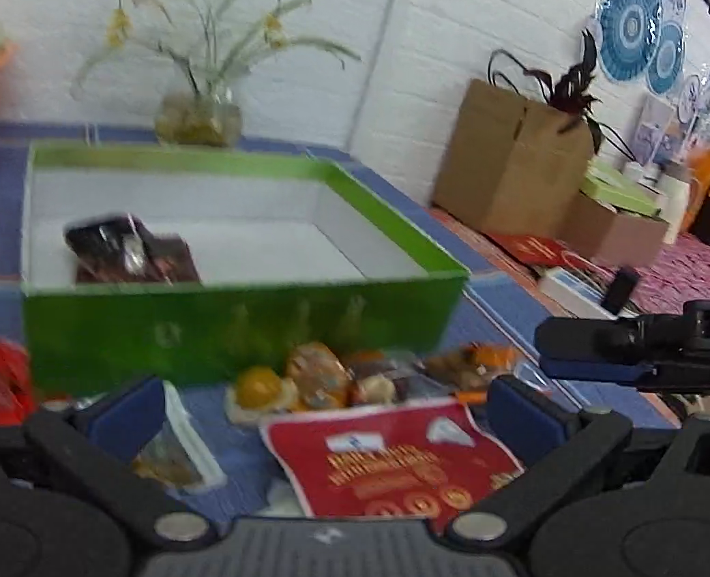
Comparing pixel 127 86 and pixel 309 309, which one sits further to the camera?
pixel 127 86

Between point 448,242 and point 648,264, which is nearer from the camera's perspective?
point 448,242

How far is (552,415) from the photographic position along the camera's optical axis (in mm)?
102

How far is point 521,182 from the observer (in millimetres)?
840

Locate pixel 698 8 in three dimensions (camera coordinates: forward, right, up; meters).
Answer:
(1.066, 1.024, 0.793)

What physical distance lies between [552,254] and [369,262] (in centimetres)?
57.0

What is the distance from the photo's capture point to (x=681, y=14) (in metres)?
1.043

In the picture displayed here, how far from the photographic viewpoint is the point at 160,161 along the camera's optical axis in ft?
1.272

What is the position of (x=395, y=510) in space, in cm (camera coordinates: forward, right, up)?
(19.7, 1.7, -9.3)

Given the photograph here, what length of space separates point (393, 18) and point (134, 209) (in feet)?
1.771

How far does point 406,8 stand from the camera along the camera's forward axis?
2.344 ft

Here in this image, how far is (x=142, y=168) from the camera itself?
0.382 metres

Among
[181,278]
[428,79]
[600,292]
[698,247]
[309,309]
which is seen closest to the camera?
[309,309]

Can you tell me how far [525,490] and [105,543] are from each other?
0.060 m

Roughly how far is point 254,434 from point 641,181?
1.476m

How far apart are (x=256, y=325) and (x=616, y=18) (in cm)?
113.8

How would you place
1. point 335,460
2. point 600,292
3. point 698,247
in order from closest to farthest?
point 335,460, point 600,292, point 698,247

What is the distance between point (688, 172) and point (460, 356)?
4.891ft

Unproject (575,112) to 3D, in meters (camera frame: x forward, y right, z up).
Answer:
(0.780, 0.384, 0.296)

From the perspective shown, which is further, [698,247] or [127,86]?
[698,247]

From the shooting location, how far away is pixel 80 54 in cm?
53.6

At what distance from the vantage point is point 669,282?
3.361 ft

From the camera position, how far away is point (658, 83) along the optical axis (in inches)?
45.06
